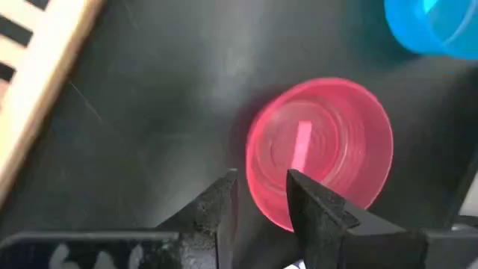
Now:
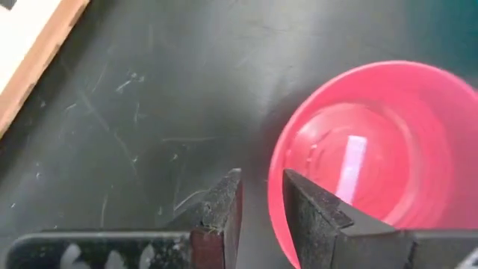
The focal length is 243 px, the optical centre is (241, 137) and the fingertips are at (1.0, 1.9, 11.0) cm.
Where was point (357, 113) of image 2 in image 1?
[305, 106]
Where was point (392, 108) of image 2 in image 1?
[330, 105]
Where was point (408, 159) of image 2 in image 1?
[342, 139]
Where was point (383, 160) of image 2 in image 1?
[323, 138]
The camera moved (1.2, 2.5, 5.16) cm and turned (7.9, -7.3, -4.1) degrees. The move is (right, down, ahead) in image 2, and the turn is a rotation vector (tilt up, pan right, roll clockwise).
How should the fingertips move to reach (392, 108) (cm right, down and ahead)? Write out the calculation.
In image 1: (330, 105)
Lens distortion: small
With the camera's turn undone = (330, 105) rotated by (-7.9, 7.3, 4.1) degrees = (367, 146)
Parallax in y = 146 - 108 = 38 px
Pixels from centre = 146 - 137 = 9 px
Depth = (focal length × move down - pixels from centre × move ahead) / parallax = (243 × 2.5 - 9 × 5.16) / 38 = (607.5 - 46.44) / 38 = 561.06 / 38 = 14.8 cm
Right of the camera = (x - centre x) × depth / focal length = (392 - 241) × 14.8 / 243 = 9.2 cm
Down from the camera = (y - centre y) × depth / focal length = (108 - 137) × 14.8 / 243 = -1.8 cm
From the fingertips = (right, down, depth) - fingertips = (9.2, -1.8, 14.8) - (1.0, 1.9, 11.0) = (8.2, -3.7, 3.8) cm
Between the fingers? no
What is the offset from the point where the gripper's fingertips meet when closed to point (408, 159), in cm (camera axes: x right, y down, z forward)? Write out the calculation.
In image 1: (342, 139)
Lens distortion: small, but the parallax is too slight for a reliable depth
Depth by eye ≈ 15.4 cm
Right of the camera ≈ 10.8 cm
Down from the camera ≈ 1.4 cm
From the fingertips = (right, down, depth) - fingertips = (10.8, 1.4, 15.4) - (1.0, 1.9, 11.0) = (9.8, -0.5, 4.4) cm
Between the fingers? no
